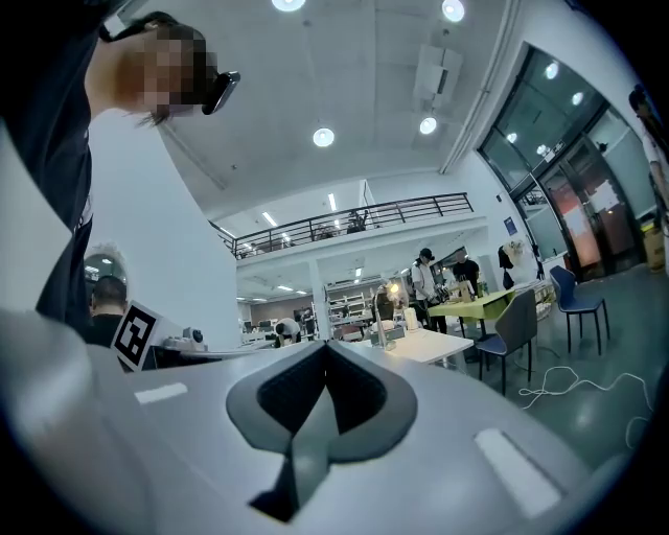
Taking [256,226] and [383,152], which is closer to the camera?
[383,152]

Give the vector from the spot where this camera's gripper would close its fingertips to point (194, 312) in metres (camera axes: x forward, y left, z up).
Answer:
(1.219, 1.420, -0.468)

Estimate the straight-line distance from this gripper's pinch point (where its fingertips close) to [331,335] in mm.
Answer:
3636

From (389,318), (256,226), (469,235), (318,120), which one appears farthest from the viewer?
(256,226)

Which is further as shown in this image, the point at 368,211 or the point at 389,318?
the point at 368,211

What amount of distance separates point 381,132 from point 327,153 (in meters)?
1.807

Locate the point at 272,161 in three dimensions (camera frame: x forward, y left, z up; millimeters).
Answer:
(4437, 1884, 3305)

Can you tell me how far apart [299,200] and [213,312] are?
5.348 m

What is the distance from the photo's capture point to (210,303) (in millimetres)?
1587

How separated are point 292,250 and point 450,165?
227.29 inches

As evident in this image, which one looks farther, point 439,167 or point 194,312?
point 439,167

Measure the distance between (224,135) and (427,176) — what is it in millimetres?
6471

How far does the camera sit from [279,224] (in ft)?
23.044

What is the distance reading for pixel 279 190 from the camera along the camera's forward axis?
15.540ft

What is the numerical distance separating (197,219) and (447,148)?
22.226 feet

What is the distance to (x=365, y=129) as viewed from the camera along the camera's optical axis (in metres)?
3.829

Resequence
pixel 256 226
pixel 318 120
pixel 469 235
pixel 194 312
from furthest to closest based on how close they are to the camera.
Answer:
pixel 256 226
pixel 469 235
pixel 318 120
pixel 194 312

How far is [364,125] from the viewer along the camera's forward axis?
373.7 cm

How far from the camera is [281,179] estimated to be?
4.722 meters

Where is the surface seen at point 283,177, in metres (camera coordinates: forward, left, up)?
(4.717, 1.536, 2.840)

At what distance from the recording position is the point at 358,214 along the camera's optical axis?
13.951ft

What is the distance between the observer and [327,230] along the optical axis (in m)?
4.468

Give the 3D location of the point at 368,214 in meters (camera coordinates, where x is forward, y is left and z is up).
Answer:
(4.472, -1.110, 1.436)

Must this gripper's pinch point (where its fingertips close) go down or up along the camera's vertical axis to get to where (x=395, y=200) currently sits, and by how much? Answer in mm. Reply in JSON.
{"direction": "up", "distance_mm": 1974}

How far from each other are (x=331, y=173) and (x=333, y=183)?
1.056 feet

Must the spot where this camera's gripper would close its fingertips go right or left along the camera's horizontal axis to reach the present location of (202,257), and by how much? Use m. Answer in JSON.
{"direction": "left", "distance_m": 1.524}

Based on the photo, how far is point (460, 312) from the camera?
1.497 m
